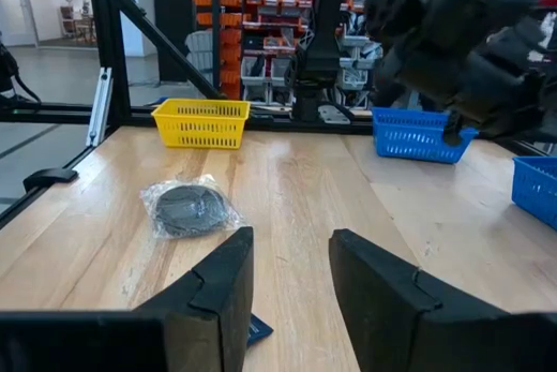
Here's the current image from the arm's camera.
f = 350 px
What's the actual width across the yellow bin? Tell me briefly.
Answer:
Best guess: 14 cm.
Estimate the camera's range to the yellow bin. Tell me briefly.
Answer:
56 cm or so.
